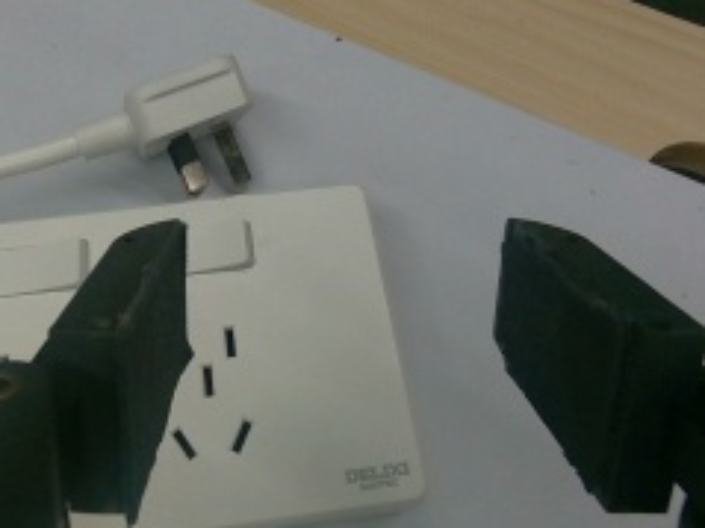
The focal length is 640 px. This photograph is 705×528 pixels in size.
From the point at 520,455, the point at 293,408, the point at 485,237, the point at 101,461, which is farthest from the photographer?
the point at 485,237

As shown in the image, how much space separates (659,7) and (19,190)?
48.02 inches

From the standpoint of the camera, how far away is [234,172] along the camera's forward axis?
198 mm

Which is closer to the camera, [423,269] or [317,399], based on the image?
[317,399]

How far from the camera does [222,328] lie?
0.162 meters

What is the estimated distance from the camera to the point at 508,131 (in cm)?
22.5

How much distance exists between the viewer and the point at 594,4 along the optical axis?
0.283m

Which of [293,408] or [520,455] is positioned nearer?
[293,408]

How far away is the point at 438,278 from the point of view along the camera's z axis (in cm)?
20.0

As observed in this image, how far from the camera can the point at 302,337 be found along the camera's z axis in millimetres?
163

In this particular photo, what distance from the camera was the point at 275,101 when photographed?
8.74 inches

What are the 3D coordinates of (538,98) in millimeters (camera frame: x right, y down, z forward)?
(73, -66, 261)

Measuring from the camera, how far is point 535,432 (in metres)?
0.185

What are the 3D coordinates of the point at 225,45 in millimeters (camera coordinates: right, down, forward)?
(-47, -81, 231)

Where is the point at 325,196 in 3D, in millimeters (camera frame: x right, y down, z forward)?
(-8, -19, 180)

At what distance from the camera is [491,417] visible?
0.606 feet

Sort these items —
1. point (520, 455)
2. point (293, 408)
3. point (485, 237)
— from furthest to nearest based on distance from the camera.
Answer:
point (485, 237), point (520, 455), point (293, 408)

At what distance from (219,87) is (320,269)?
62 mm

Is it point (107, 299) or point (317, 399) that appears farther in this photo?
point (317, 399)

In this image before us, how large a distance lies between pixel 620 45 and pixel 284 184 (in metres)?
0.163

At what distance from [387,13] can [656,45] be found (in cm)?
11.2

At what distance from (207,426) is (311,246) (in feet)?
0.176

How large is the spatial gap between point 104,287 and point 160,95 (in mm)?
114
